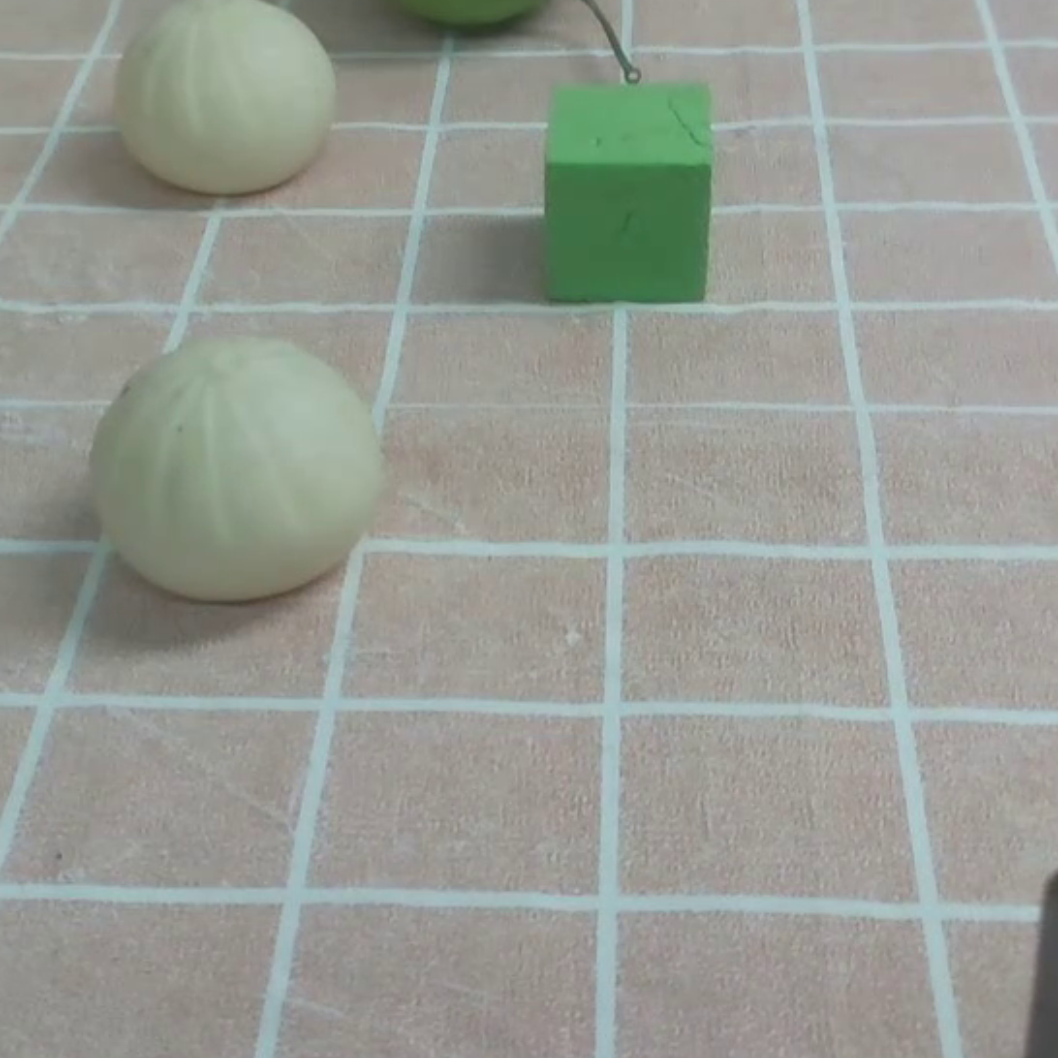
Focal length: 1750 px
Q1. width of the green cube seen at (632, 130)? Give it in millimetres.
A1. 36 millimetres.

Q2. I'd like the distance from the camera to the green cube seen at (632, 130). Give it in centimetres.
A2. 38.6 centimetres.

